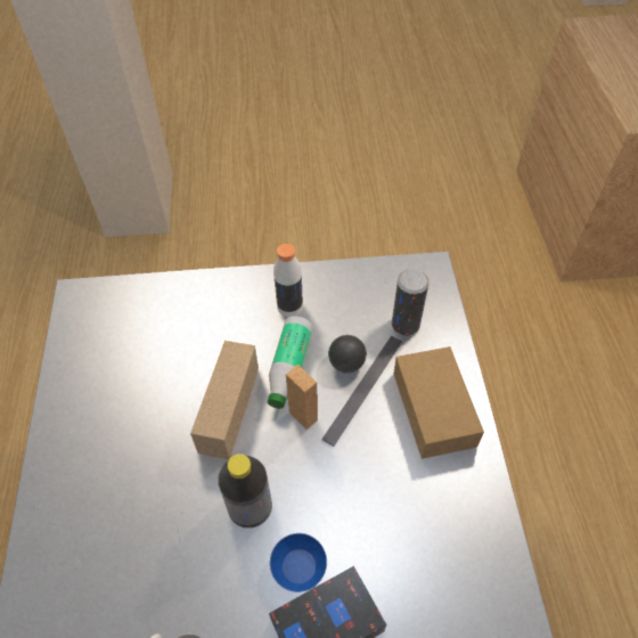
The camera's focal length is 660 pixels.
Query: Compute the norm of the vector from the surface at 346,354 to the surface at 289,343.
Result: 10.1 centimeters
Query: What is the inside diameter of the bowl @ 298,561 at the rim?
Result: 8.0 centimeters
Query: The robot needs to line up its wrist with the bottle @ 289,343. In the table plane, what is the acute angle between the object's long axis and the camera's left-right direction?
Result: 78 degrees
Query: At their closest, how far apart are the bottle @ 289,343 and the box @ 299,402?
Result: 0.6 centimeters
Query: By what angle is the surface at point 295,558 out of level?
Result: 0 degrees
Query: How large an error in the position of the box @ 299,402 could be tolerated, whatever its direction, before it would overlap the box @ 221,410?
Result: 7.3 centimeters
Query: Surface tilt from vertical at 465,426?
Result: 90 degrees
